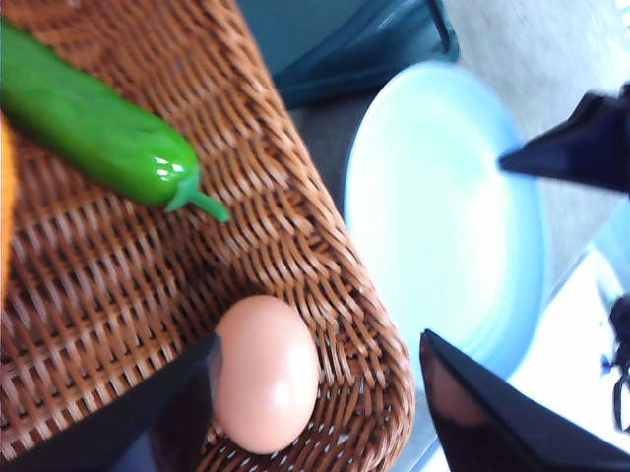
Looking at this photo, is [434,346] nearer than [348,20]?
Yes

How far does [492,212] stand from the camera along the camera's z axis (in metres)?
0.361

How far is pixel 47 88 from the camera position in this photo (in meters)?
0.153

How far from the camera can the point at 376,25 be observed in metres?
0.327

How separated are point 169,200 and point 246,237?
1.45 inches

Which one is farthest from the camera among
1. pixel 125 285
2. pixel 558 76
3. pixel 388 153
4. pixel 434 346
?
pixel 558 76

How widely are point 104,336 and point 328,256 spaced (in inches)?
3.60

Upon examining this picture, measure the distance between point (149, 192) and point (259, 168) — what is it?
4.3cm

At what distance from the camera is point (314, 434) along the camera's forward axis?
189 mm

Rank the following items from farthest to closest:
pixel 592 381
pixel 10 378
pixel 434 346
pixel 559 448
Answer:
pixel 592 381, pixel 10 378, pixel 434 346, pixel 559 448

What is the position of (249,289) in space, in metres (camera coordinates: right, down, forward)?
(-0.035, 0.024, 0.200)

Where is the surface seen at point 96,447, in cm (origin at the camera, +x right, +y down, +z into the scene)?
(-3.7, 3.4, 7.2)

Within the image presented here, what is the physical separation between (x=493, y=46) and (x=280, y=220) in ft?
1.199

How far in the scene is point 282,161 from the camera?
180 mm

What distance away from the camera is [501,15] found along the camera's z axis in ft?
1.551

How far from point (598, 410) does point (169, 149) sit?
451 millimetres

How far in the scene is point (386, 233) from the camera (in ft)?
0.947

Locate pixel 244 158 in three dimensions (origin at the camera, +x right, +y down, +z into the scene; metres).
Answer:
(-0.034, -0.032, 0.184)

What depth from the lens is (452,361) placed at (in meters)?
0.106

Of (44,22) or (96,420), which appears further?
(44,22)

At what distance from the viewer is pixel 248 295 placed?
0.660 feet

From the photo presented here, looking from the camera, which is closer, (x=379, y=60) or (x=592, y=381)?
(x=379, y=60)

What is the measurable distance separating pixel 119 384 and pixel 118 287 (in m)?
0.037
